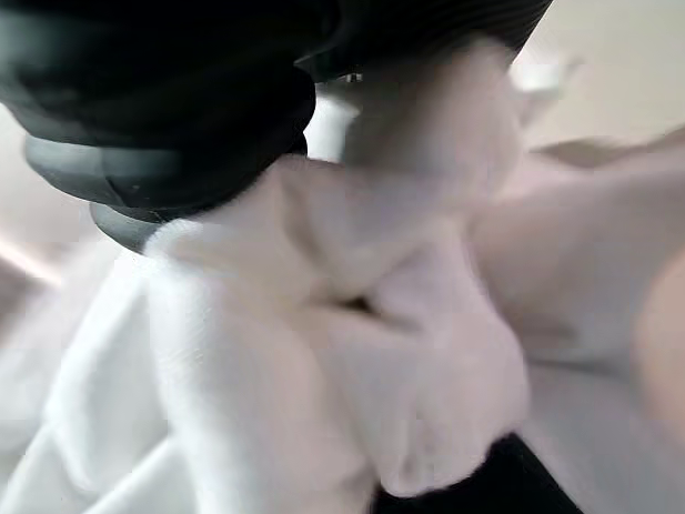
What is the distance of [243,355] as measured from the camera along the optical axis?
0.060 metres

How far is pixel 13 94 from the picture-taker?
51 mm

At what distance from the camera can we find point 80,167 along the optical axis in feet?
0.203

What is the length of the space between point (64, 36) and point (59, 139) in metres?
0.023

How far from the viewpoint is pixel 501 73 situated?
0.072 metres

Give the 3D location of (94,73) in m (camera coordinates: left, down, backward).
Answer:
(0.033, -0.024, -0.047)

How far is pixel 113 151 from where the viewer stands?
0.060 meters

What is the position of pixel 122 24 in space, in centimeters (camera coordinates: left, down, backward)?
(2.8, -2.9, -4.5)

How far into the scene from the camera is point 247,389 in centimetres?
6.0

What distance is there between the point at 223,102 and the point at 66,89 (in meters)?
0.021

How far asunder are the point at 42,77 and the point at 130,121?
1.1cm

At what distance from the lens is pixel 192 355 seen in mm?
60

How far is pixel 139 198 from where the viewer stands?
6.2 centimetres

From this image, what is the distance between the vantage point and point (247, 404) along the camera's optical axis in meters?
0.060

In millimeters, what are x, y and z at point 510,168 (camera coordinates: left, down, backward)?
(-34, -18, -74)

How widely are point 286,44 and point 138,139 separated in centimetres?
2.8
